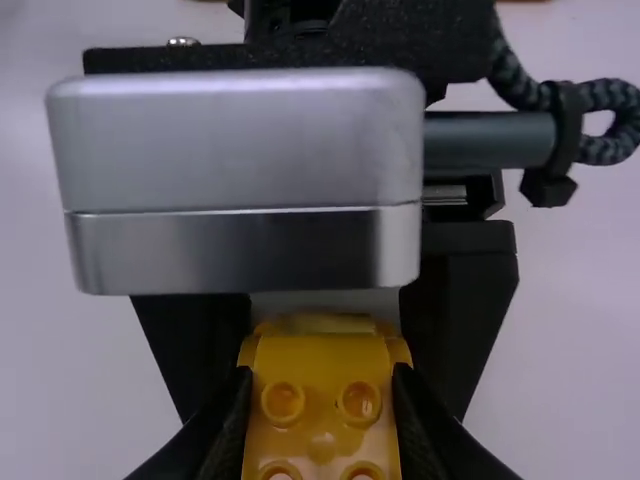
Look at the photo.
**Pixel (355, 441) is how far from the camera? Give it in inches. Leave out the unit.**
3.2

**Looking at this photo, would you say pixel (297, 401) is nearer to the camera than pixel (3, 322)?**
yes

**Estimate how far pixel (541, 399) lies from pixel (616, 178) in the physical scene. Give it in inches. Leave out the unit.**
6.0

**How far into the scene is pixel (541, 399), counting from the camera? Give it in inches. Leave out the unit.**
5.9

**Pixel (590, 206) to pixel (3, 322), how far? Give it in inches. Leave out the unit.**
11.5

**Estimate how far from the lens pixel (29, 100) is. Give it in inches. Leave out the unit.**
10.3

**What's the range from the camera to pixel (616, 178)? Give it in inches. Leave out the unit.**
8.9

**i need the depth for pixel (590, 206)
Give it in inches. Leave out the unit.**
8.4

